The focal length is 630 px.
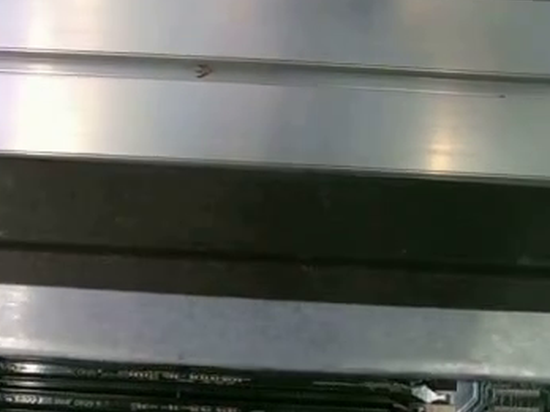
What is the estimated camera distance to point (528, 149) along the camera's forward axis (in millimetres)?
255

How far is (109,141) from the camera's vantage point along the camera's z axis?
0.778 feet

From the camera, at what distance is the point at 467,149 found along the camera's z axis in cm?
25.3

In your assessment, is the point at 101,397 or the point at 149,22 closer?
the point at 101,397

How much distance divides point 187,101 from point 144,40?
1.14 inches

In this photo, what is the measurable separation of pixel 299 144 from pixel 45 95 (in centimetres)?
10.0

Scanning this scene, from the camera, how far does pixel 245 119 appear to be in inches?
9.66

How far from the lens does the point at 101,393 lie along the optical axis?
0.194 m

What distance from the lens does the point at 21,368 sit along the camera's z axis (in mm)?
189

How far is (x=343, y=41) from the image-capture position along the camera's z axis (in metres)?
0.251

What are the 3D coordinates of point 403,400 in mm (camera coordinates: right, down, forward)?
(41, 62, 202)

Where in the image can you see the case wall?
[206,228]

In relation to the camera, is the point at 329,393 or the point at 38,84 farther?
the point at 38,84

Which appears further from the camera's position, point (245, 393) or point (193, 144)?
point (193, 144)

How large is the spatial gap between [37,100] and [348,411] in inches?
6.32

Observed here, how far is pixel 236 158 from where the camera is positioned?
0.242 m

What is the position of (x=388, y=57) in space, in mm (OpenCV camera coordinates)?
(43, -57, 253)

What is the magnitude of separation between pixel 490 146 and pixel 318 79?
0.071 m
